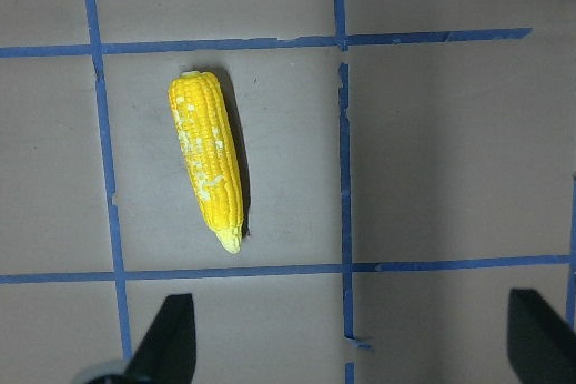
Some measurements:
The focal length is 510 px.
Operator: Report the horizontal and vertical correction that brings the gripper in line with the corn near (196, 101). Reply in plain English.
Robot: Move 11 cm to the left and 4 cm up.
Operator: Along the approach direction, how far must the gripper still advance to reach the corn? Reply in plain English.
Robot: 31 cm more.
